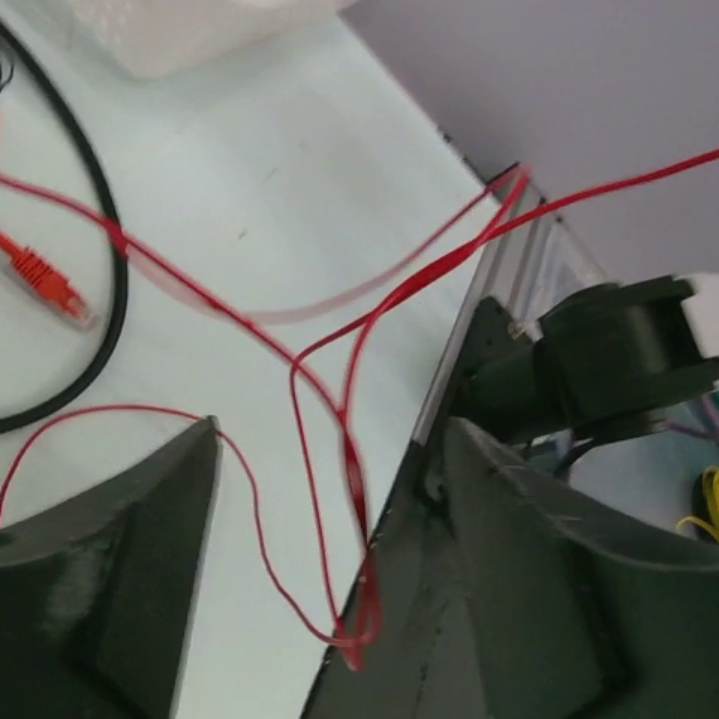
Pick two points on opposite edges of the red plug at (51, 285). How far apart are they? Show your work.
Actual span ~ 4.2 cm
Edges: (19, 253), (91, 325)
Apparent span = sqrt((91 - 19)**2 + (325 - 253)**2) = 102 px
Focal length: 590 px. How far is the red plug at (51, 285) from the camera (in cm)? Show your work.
Distance = focal length * actual span / apparent span = 590 * 4.2 / 102 = 24.3 cm
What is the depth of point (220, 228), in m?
0.34
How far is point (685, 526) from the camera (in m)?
0.57
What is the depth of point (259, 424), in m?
0.31
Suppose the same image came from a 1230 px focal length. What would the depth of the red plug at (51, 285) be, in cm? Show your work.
Distance = focal length * actual span / apparent span = 1230 * 4.2 / 102 = 50.6 cm
